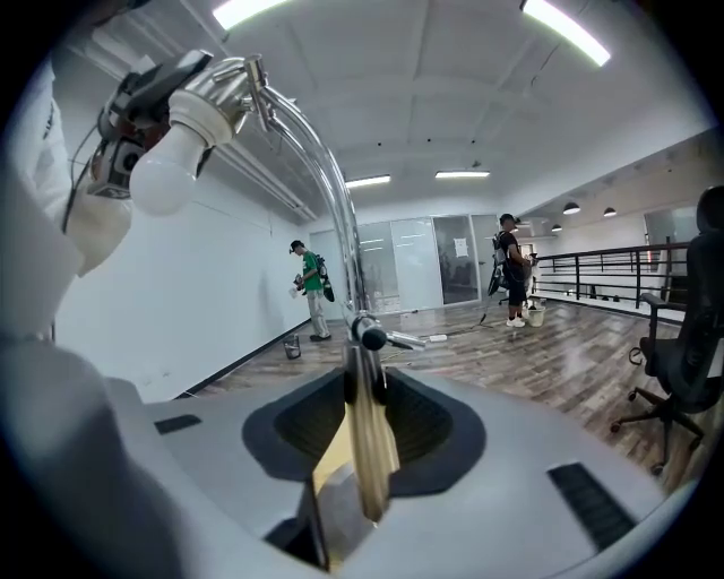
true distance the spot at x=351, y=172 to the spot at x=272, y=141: 2.07m.
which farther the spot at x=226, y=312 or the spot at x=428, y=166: The spot at x=428, y=166.
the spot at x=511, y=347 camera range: 1.54m.
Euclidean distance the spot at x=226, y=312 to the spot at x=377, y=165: 4.35m.
